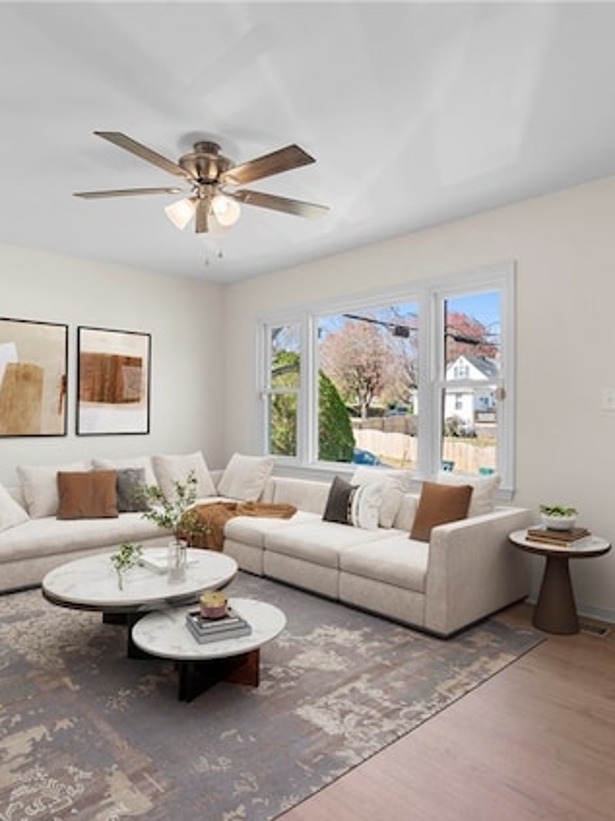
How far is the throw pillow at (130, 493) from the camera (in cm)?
469.1
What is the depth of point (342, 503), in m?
4.316
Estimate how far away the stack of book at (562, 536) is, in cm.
326.0
